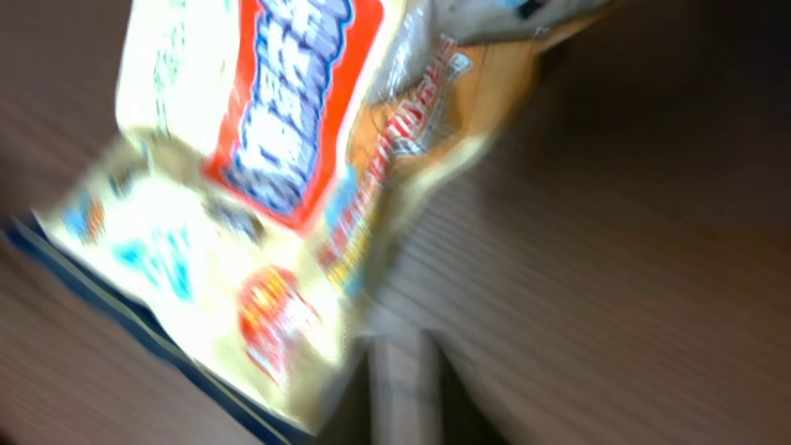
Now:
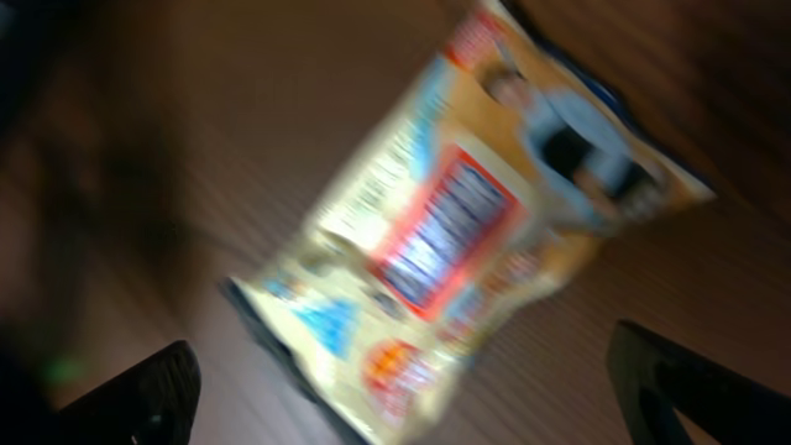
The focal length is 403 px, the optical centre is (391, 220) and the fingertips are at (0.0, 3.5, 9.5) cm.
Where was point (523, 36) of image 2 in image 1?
out of view
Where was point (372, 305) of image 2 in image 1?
[220, 227]
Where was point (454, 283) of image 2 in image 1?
[322, 171]
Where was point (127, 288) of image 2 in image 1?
out of view
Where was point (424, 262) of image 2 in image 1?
[274, 145]
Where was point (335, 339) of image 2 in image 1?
[187, 282]
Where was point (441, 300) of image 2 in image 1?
[311, 199]
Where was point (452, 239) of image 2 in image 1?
[301, 99]
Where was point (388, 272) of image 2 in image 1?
[231, 171]
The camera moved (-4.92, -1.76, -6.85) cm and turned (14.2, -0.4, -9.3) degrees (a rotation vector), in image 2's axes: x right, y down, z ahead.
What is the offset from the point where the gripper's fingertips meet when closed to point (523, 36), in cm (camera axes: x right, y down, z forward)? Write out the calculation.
Same point in image 1: out of view, so can't triangulate
Depth ≈ 19.4 cm
Right of the camera = (x - centre x) × depth / focal length = (523 - 391) × 19.4 / 403 = 6.4 cm
Down from the camera = (y - centre y) × depth / focal length = (36 - 220) × 19.4 / 403 = -8.9 cm
Offset = (right, down, depth) - fingertips = (6.4, -8.9, 19.4) - (0.0, 3.5, 9.5) = (6.4, -12.4, 9.9) cm
Between the fingers? no
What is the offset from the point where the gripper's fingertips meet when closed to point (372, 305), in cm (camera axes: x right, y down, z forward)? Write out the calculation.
Same point in image 1: (220, 227)
Lens distortion: small
With the camera's turn undone = (220, 227) rotated by (-14.2, 0.4, 9.3) degrees = (212, 300)
Shift in x = 212 - 372 = -160 px
Pixels from centre = 212 - 391 = -179 px
Depth = (focal length × move right - pixels from centre × move ahead) / shift = (403 × (-4.92) - (-179) × (-6.85)) / (-160) = (-1982.76 - 1226.15) / (-160) = -3208.91 / (-160) = 20.1 cm
Right of the camera = (x - centre x) × depth / focal length = (372 - 391) × 20.1 / 403 = -0.9 cm
Down from the camera = (y - centre y) × depth / focal length = (305 - 220) × 20.1 / 403 = 4.2 cm
Offset = (right, down, depth) - fingertips = (-0.9, 4.2, 20.1) - (0.0, 3.5, 9.5) = (-0.9, 0.7, 10.6) cm
Between the fingers? no
